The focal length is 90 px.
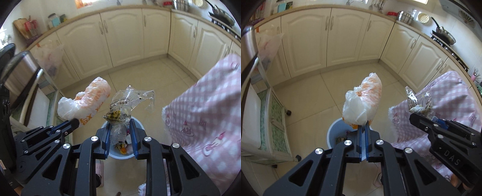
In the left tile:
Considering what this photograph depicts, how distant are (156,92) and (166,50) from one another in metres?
0.757

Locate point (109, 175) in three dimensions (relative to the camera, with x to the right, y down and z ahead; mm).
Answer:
(-83, 585, 517)

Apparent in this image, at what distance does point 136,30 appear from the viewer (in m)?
0.789

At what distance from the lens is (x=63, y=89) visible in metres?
1.043

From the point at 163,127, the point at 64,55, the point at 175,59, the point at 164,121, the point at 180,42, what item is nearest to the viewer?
the point at 164,121

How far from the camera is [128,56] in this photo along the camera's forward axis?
103.8 cm

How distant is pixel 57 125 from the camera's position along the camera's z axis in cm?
12.6

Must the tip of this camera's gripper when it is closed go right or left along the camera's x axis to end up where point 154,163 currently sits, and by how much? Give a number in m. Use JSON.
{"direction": "right", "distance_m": 0.021}

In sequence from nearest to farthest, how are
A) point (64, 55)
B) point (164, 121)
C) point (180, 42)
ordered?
point (164, 121)
point (64, 55)
point (180, 42)

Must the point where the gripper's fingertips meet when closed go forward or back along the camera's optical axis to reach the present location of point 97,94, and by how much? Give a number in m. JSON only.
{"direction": "forward", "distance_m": 0.044}

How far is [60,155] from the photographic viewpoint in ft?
0.162

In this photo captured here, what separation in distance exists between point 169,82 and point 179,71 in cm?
30.6

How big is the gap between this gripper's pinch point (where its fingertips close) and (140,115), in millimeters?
685

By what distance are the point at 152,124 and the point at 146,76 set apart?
1.877 feet

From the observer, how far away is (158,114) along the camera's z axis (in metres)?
0.755

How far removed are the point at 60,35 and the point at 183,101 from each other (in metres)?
0.996

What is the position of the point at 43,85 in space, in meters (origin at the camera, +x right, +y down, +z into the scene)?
(-0.588, -0.100, 0.536)

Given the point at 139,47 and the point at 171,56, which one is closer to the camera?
the point at 139,47

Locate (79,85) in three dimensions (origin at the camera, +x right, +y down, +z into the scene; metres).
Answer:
(-0.519, -0.166, 1.106)

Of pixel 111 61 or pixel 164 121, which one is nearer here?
pixel 164 121

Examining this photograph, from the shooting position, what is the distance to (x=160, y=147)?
6.3 centimetres

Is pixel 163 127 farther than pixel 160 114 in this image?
No

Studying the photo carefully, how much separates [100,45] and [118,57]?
0.261 metres

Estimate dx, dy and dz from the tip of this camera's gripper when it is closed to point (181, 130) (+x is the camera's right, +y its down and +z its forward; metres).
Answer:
(0.196, 0.069, 0.108)

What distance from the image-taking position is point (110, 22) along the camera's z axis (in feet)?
2.147

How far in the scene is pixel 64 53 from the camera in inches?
28.50

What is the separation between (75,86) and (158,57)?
1.211 m
